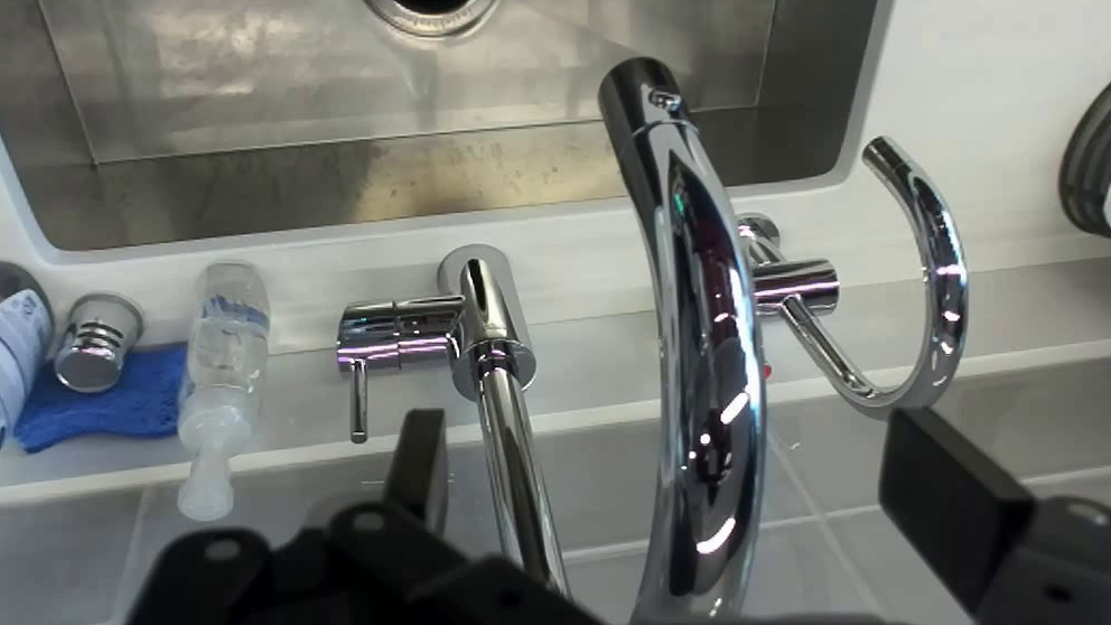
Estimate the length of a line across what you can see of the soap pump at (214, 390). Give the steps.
Physical size: about 4.8 cm
Opposite edges: (182, 386), (259, 398)
Apparent size = sqrt((259 - 182)^2 + (398 - 386)^2) = 78 px
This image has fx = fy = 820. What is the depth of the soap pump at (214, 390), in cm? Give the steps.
Distance = focal length * physical size / apparent size = 820 * 4.8 / 78 = 50.5 cm
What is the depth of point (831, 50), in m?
0.613
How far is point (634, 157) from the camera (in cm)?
25.6
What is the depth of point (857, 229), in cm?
63.2
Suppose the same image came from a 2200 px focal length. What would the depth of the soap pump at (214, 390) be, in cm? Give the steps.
Distance = focal length * physical size / apparent size = 2200 * 4.8 / 78 = 135.4 cm
